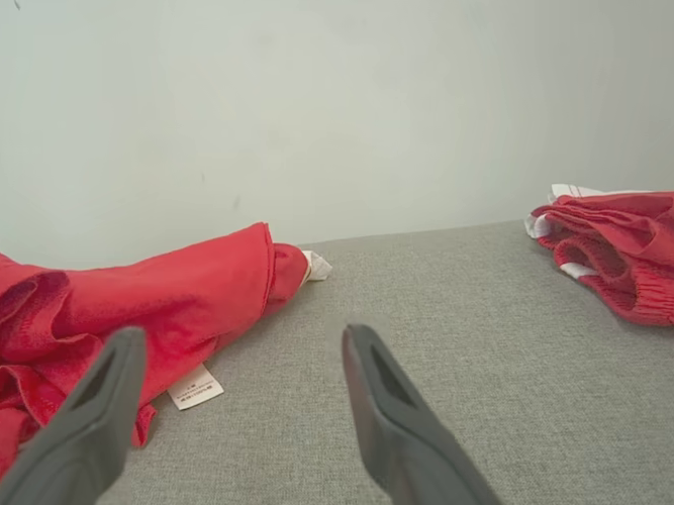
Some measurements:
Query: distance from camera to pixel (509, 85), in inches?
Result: Seen from the camera, pixel (509, 85) lies at a depth of 22.0 inches.
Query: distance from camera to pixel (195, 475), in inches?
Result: Seen from the camera, pixel (195, 475) lies at a depth of 7.9 inches.
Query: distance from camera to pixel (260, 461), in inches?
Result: Seen from the camera, pixel (260, 461) lies at a depth of 8.1 inches.
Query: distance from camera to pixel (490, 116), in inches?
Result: Seen from the camera, pixel (490, 116) lies at a depth of 22.4 inches.
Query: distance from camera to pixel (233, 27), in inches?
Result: Seen from the camera, pixel (233, 27) lies at a depth of 20.8 inches.
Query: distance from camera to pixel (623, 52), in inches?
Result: Seen from the camera, pixel (623, 52) lies at a depth of 21.7 inches.
